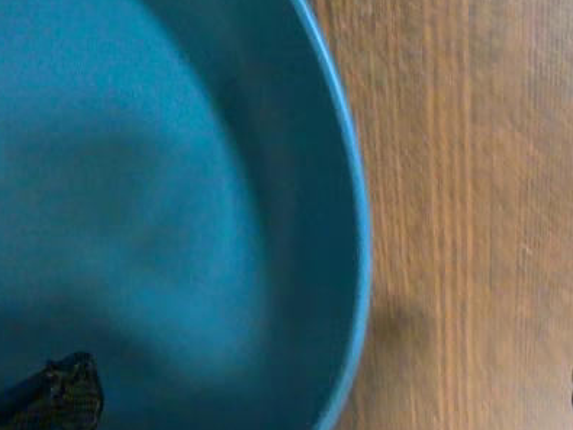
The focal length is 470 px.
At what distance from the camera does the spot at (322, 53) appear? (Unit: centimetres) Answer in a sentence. The spot at (322, 53) sits 11.9 centimetres from the camera.
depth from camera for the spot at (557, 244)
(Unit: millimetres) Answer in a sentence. The estimated depth of the spot at (557, 244) from the camera is 126 millimetres.
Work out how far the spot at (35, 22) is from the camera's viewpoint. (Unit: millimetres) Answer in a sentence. Along the camera's viewing axis, the spot at (35, 22) is 133 millimetres out.
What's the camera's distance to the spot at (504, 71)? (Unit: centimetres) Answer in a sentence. The z-distance from the camera to the spot at (504, 71) is 11.3 centimetres.
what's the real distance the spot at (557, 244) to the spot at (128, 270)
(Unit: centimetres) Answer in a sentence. Between the spot at (557, 244) and the spot at (128, 270), the distance is 13.0 centimetres.
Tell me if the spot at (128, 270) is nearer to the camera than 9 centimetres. No.
